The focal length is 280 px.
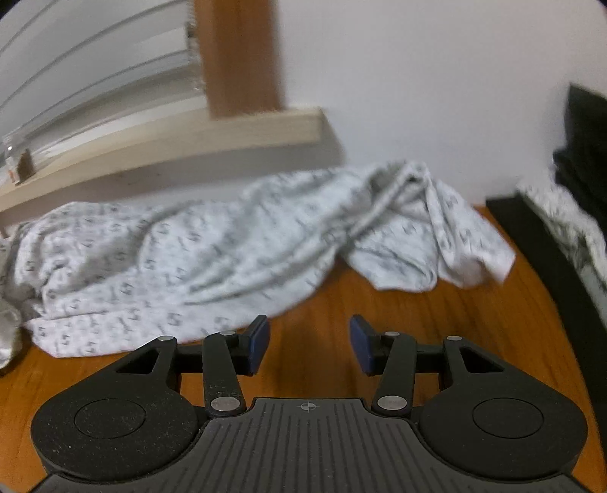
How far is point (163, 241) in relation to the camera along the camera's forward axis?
8.94 inches

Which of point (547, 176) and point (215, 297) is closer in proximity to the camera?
point (215, 297)

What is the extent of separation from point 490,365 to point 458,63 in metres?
0.288

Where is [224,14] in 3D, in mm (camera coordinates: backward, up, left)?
(-186, 217, 76)

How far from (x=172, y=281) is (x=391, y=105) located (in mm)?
263

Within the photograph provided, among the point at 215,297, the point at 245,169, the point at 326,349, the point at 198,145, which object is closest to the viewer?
the point at 326,349

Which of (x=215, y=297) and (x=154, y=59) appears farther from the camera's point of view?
(x=154, y=59)

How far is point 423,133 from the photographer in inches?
10.51

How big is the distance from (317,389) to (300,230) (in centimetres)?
11.3

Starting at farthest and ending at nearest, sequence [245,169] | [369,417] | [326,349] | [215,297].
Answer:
[245,169] > [215,297] > [326,349] > [369,417]

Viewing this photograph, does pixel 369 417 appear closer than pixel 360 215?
Yes

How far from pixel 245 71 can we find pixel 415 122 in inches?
6.95

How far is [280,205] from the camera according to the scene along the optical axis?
0.225 meters

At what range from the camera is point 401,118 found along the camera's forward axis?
10.17 inches

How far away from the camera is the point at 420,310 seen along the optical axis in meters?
0.195

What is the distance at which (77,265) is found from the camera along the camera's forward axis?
196mm

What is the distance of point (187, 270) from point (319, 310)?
0.110m

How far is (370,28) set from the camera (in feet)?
0.663

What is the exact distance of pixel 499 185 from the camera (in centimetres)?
29.5

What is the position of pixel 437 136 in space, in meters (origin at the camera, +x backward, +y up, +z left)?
(-0.267, 0.124, -0.140)

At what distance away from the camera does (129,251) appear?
222 mm

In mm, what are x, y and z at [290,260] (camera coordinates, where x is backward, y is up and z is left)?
(-210, -6, 13)

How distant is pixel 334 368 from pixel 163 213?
19.4cm
